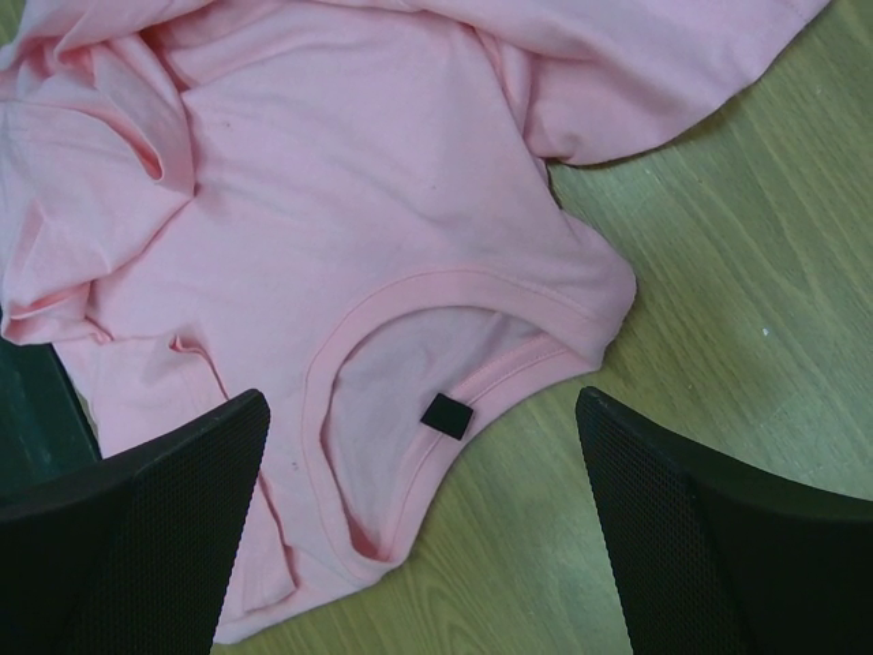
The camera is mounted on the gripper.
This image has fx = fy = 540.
Prompt: Along the horizontal axis of the image, is the pink cloth at 287,198 left or right of the pink sleeve at 96,146?
Response: right

Prompt: If the gripper were moved 30 cm forward, would its fingertips pass beyond the pink sleeve at 96,146?
Response: yes

